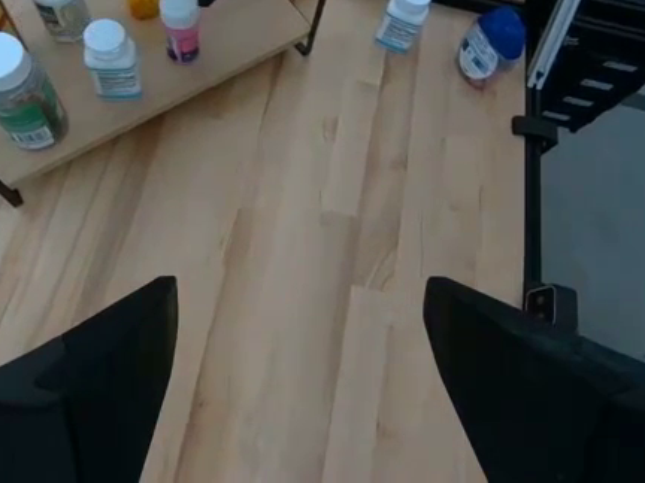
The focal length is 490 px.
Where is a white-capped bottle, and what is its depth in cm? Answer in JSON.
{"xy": [109, 45], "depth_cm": 46.1}
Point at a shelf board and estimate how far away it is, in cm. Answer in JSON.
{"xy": [253, 21], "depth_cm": 59.1}
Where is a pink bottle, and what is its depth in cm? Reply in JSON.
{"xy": [179, 3], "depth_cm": 49.3}
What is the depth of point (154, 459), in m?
0.455
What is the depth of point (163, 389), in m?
0.095
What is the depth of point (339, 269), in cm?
53.9
